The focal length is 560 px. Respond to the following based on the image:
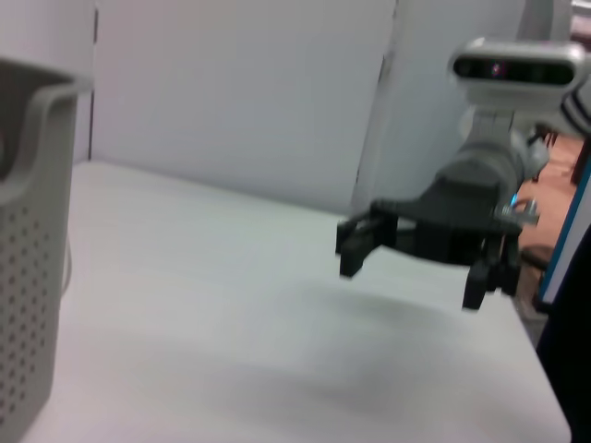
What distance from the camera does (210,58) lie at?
0.769m

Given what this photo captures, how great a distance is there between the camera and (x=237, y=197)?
792mm

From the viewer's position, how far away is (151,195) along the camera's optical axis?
0.736 metres

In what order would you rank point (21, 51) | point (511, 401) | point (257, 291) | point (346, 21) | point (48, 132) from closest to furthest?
point (48, 132), point (511, 401), point (257, 291), point (21, 51), point (346, 21)

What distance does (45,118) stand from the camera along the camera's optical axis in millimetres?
246

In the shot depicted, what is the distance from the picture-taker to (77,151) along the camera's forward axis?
2.615ft

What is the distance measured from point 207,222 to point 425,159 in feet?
1.065

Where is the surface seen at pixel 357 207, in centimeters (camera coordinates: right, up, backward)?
(10.0, 2.6, -82.3)

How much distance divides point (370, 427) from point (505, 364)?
175 millimetres

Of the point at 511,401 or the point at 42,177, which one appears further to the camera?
the point at 511,401

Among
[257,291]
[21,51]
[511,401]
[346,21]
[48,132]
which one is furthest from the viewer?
[346,21]

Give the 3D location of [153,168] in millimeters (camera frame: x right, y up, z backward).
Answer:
(-200, 83, -828)

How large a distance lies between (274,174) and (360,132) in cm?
13.7

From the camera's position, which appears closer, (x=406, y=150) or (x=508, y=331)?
(x=508, y=331)

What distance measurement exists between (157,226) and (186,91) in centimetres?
23.8

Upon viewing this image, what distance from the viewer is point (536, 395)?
46.1 centimetres

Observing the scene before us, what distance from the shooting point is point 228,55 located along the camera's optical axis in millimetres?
766

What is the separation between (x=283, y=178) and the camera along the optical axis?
2.676ft

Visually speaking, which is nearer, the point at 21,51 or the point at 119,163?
the point at 21,51

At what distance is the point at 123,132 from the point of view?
0.815 meters

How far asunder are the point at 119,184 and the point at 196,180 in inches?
4.60

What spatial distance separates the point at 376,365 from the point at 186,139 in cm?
47.7

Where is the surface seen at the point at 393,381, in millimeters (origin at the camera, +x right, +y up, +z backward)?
(81, -123, -442)
